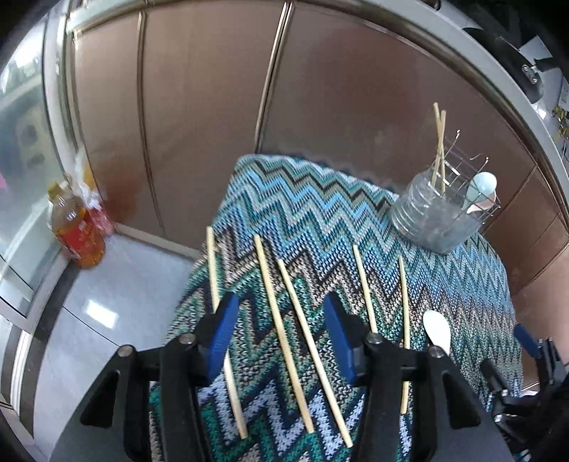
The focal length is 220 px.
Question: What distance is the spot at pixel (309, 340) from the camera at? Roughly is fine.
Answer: Close to 0.17 meters.

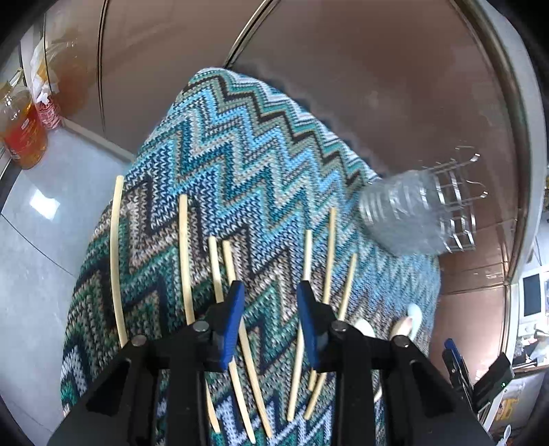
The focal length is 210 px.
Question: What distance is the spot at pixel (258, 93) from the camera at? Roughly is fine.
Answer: Close to 0.21 meters.

